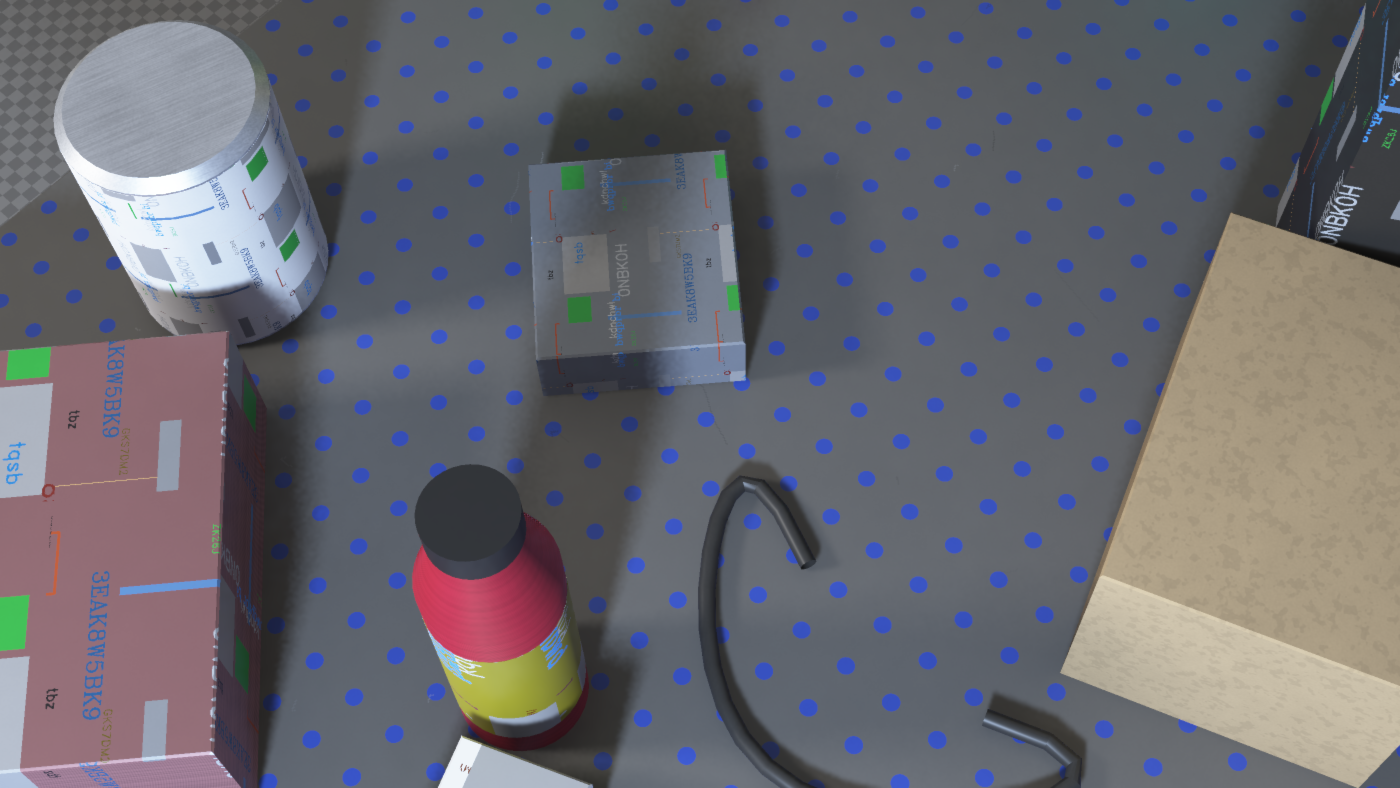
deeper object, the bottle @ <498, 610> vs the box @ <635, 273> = the box
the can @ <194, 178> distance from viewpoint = 64 centimetres
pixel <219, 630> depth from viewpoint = 61 centimetres
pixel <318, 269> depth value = 73 centimetres
